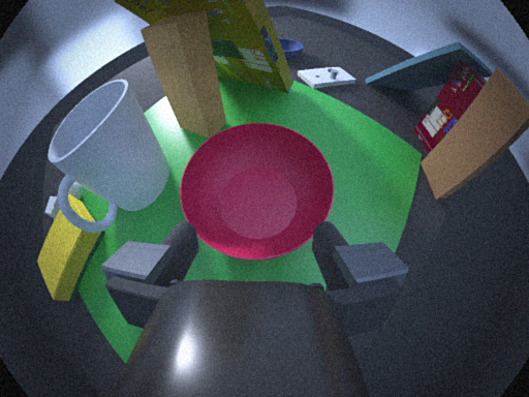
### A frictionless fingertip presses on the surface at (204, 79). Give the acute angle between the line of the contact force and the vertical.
90°

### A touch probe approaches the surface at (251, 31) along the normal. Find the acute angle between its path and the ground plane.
34°

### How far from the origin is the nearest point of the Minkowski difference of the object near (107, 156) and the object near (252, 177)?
40 mm

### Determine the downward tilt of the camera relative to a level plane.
65°

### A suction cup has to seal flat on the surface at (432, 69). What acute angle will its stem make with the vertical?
50°

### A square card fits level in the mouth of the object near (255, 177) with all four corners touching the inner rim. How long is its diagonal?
119 mm

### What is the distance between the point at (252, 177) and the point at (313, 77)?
219 mm

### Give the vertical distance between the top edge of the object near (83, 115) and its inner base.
108 mm

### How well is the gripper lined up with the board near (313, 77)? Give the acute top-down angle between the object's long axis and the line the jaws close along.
24°

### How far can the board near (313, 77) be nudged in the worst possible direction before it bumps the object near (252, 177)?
157 mm

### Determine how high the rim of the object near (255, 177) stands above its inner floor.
42 mm

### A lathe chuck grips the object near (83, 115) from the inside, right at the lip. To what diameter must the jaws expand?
89 mm

